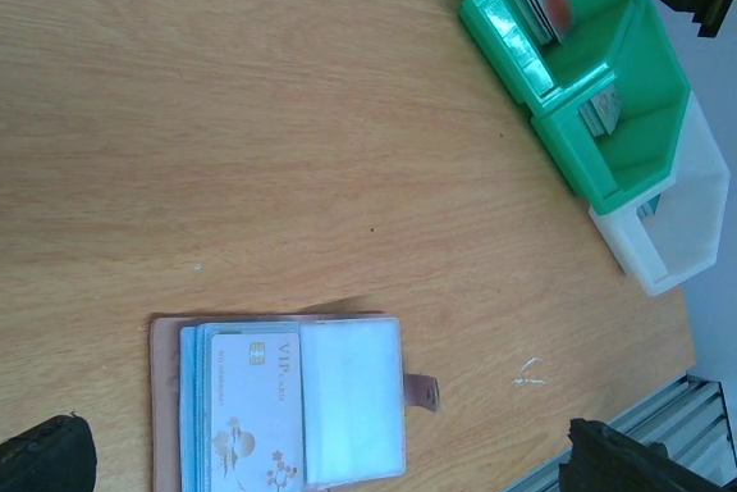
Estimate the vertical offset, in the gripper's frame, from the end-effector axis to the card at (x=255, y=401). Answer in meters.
The gripper should go 0.104 m down.
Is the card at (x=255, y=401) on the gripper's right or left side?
Should be left.
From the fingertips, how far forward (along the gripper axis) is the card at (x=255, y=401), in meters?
Approx. 0.133 m.
